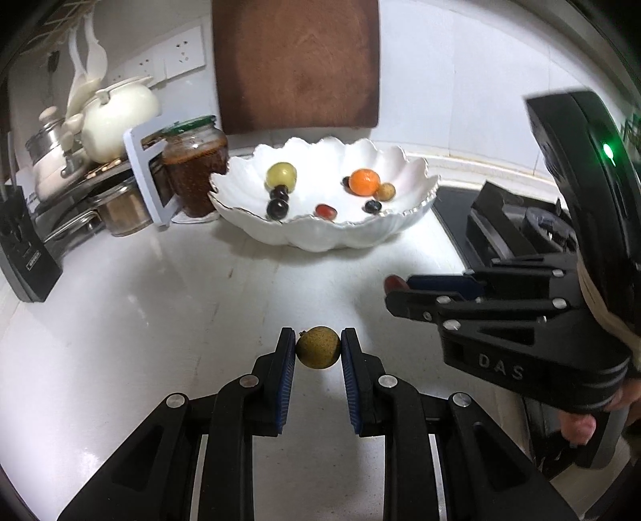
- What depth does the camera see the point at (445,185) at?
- 14.8 inches
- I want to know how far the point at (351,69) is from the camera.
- 11.0 inches
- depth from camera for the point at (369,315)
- 8.0 inches
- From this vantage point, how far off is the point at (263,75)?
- 11.5 inches
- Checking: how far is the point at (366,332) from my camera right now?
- 7.5 inches
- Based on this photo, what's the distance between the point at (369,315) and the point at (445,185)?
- 12.4 inches
